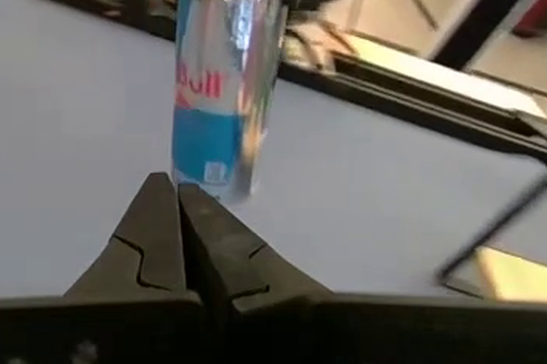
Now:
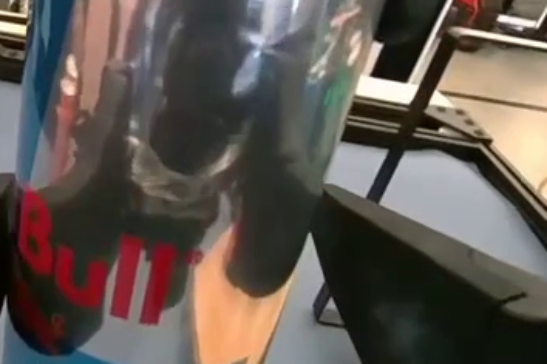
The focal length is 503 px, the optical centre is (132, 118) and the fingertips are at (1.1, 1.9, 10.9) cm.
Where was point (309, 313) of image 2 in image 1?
[437, 275]
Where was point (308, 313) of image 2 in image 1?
[436, 275]
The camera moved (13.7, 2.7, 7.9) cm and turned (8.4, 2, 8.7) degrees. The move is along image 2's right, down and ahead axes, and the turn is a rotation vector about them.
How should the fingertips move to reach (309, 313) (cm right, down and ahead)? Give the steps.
Match in image 1: (437, 275)
Lens distortion: small
With the camera's turn undone = (437, 275) rotated by (-8.4, -2, -8.7) degrees = (455, 306)
Disparity in x = 455 - 309 = 146 px
Pixels from centre = 455 - 132 = 323 px
Depth = (focal length * move right - pixels from centre * move ahead) / disparity = (503 * 13.7 - 323 * 7.9) / 146 = (6891.1 - 2551.7) / 146 = 4339.4 / 146 = 29.7 cm
Right of the camera ~ 10.5 cm
Down from the camera ~ 11.7 cm
From the fingertips = (right, down, depth) - fingertips = (10.5, 11.7, 29.7) - (1.1, 1.9, 10.9) = (9.4, 9.8, 18.8) cm
Between the fingers? no
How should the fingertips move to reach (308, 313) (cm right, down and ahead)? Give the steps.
Match in image 1: (436, 275)
Lens distortion: small
With the camera's turn undone = (436, 275) rotated by (-8.4, -2, -8.7) degrees = (454, 306)
Disparity in x = 454 - 308 = 146 px
Pixels from centre = 454 - 132 = 322 px
Depth = (focal length * move right - pixels from centre * move ahead) / disparity = (503 * 13.7 - 322 * 7.9) / 146 = (6891.1 - 2543.8) / 146 = 4347.3 / 146 = 29.8 cm
Right of the camera ~ 10.5 cm
Down from the camera ~ 11.7 cm
From the fingertips = (right, down, depth) - fingertips = (10.5, 11.7, 29.8) - (1.1, 1.9, 10.9) = (9.4, 9.8, 18.9) cm
Between the fingers? no
